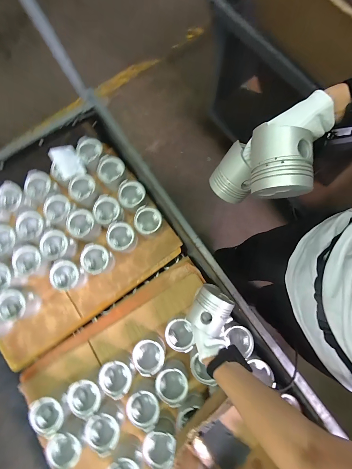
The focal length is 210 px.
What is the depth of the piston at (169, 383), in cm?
59.8
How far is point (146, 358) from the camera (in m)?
0.576
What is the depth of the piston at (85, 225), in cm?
69.4
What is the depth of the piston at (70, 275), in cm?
66.9
